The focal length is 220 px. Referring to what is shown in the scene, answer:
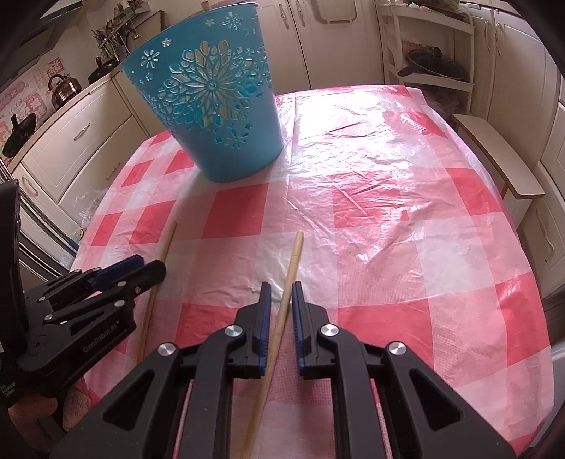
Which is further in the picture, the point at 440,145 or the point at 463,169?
the point at 440,145

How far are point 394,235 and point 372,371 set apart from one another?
94 mm

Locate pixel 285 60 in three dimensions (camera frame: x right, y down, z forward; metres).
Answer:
(0.013, -0.814, 0.759)

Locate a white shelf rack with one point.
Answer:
(434, 57)

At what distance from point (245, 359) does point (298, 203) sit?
0.413ft

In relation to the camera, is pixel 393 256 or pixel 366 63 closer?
pixel 393 256

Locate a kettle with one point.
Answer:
[64,88]

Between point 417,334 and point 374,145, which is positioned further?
point 374,145

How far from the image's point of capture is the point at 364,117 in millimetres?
217

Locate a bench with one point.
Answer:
(494, 155)

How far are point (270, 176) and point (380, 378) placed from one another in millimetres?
181

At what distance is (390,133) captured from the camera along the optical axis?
0.624ft

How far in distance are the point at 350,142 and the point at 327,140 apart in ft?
0.079

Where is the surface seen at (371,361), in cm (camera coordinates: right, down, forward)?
(3.3, 4.6, 6.6)

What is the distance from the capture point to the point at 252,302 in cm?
13.2

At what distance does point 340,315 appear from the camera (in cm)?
11.3

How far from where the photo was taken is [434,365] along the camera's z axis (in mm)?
78

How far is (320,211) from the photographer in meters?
0.160

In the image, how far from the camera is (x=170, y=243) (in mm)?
183

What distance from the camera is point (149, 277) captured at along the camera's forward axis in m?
0.142
